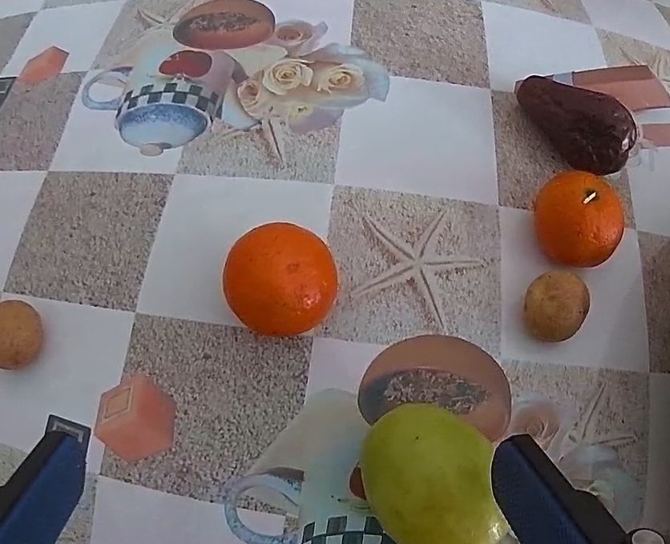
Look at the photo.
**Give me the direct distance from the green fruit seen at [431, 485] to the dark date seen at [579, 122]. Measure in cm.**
14.5 cm.

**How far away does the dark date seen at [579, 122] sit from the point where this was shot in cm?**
17.3 cm.

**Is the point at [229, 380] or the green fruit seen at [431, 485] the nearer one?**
The green fruit seen at [431, 485].

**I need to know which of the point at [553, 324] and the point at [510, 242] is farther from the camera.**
The point at [510, 242].

